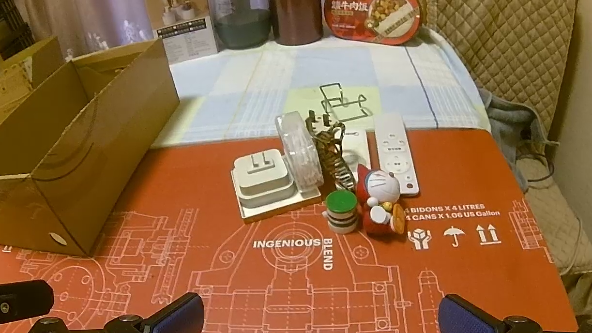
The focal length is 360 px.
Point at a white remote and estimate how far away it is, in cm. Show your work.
Position in the image: (395, 160)
Endpoints: (379, 159), (410, 151)
Span in the image = √((410 - 379)² + (159 - 151)²) = 32 px
Actual span ≈ 4.0 cm
Distance = focal length · actual span / span in the image = 360 · 4.0 / 32 = 45.0 cm
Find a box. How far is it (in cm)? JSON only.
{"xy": [46, 179], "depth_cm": 29.2}
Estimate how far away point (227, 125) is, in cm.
52.3
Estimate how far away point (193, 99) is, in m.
0.592
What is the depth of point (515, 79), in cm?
78.7
